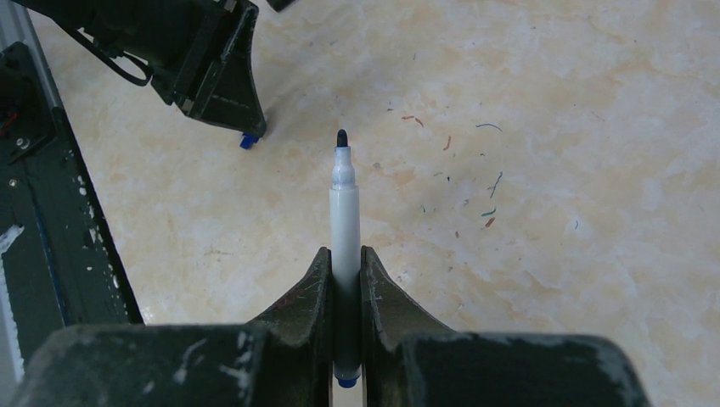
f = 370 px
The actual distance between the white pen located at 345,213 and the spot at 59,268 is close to 42.2 cm.
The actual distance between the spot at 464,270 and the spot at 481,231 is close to 3.4 cm.
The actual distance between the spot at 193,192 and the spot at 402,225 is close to 21.8 cm.
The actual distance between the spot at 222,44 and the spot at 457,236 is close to 23.8 cm.
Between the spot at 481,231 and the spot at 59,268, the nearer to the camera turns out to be the spot at 481,231.
